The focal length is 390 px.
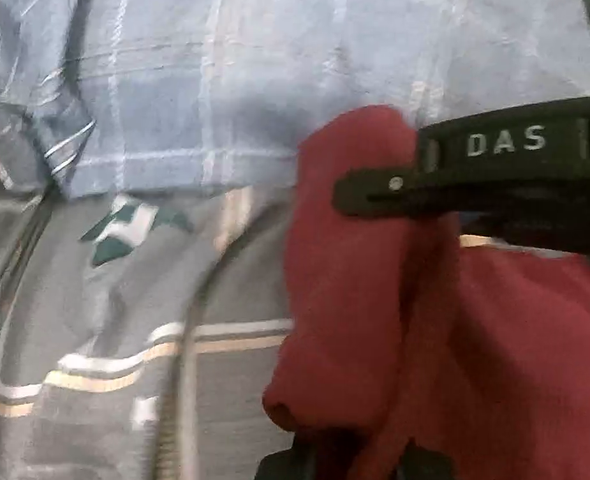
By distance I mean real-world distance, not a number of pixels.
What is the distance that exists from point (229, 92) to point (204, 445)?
0.201m

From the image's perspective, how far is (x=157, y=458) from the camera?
136mm

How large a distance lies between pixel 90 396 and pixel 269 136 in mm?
188

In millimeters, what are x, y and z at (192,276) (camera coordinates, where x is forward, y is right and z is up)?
(208, -55, -18)

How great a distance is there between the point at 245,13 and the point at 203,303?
0.176 m

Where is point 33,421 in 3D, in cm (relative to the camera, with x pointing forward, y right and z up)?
(14.2, -12.7, -7.5)

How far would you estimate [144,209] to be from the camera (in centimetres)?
25.2

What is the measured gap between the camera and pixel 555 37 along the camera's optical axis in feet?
0.723

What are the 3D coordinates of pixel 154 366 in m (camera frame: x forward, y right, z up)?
(0.165, -0.065, -0.054)

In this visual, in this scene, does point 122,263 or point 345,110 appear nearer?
point 122,263

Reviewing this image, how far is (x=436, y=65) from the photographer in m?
0.234

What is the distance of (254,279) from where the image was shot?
216mm

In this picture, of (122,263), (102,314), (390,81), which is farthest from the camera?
(390,81)

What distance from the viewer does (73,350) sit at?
17.6 centimetres

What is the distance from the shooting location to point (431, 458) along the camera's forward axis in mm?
84

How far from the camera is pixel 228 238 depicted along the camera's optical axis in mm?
236

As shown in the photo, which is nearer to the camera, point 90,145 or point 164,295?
point 164,295

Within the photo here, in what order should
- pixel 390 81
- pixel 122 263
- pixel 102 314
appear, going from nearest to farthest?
pixel 102 314, pixel 122 263, pixel 390 81

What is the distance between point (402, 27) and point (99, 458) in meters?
0.287

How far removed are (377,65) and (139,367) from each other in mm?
218

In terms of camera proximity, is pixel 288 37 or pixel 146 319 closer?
pixel 146 319

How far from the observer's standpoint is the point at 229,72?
0.764 feet

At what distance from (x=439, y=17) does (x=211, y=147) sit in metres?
0.176
